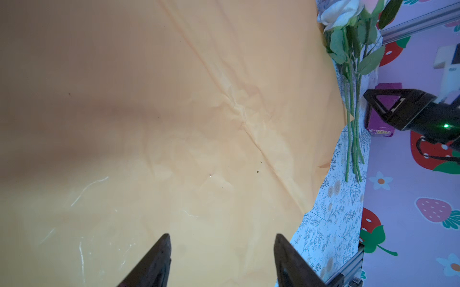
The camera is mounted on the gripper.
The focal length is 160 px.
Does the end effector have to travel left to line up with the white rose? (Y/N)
N
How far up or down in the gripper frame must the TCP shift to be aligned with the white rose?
16.6 centimeters up
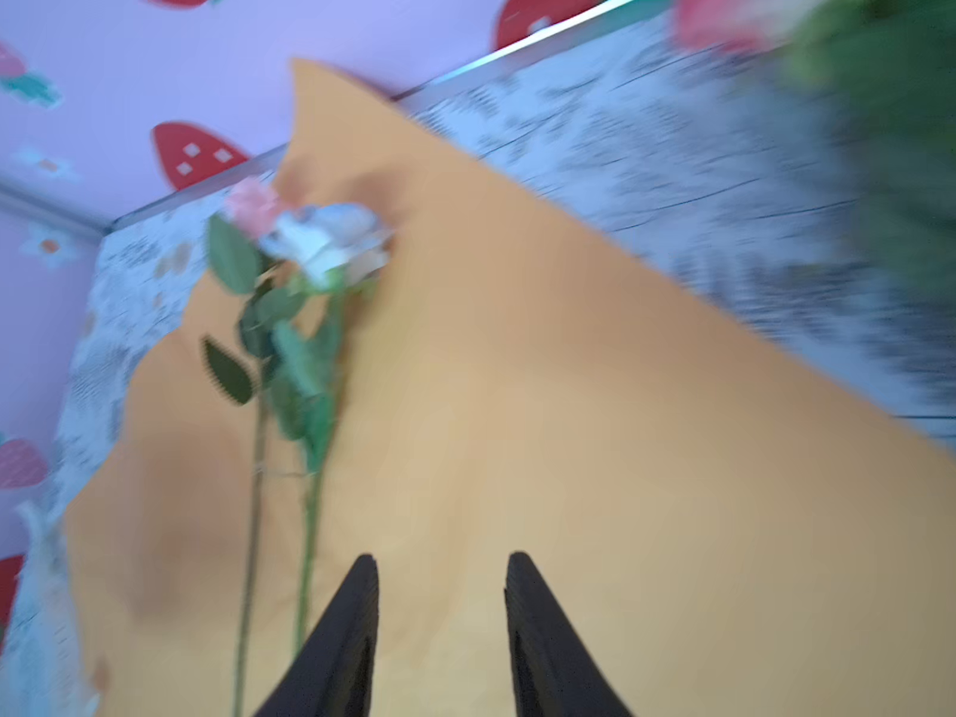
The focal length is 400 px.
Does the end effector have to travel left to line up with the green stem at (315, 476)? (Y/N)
Y
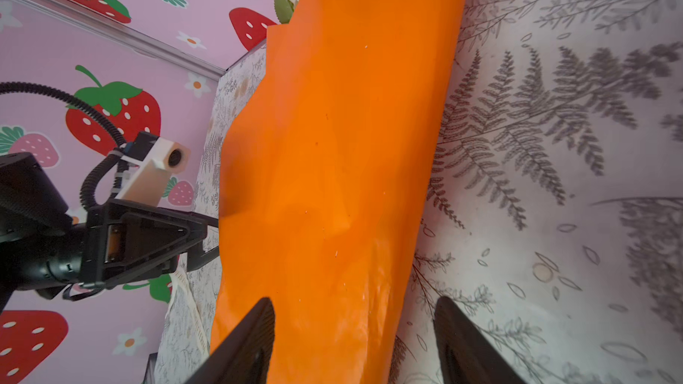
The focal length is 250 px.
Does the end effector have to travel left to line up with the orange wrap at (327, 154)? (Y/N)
Y
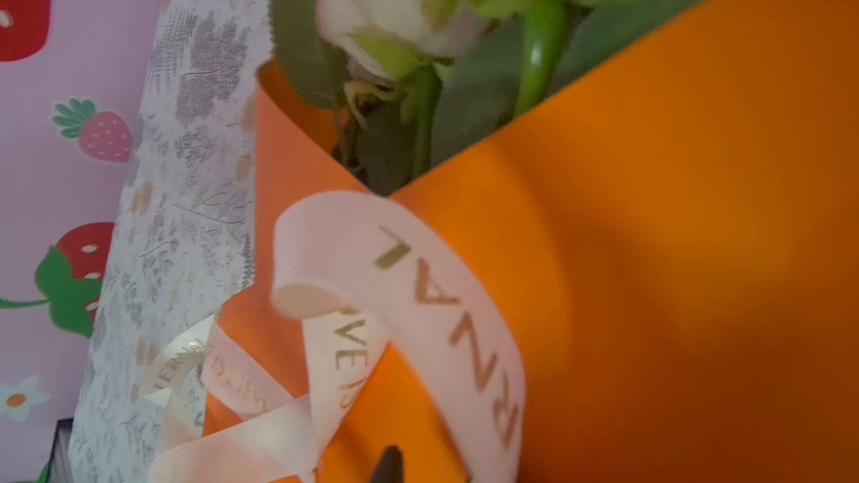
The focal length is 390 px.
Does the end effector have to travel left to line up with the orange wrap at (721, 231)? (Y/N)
N
